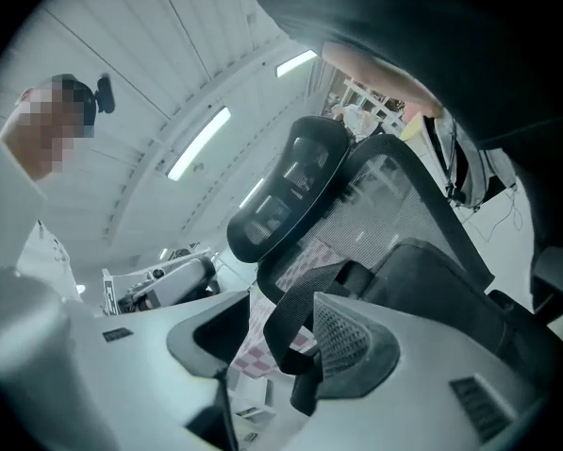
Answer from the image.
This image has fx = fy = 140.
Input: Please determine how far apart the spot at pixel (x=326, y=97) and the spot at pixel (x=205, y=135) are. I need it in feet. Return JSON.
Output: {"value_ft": 15.0}
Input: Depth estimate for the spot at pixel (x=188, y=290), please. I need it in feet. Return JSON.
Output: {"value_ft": 0.4}
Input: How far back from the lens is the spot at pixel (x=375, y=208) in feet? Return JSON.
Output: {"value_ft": 0.9}
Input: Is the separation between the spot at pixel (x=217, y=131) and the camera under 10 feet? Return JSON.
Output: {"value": true}
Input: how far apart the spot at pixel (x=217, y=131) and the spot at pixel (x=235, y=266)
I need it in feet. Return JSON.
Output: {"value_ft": 13.4}
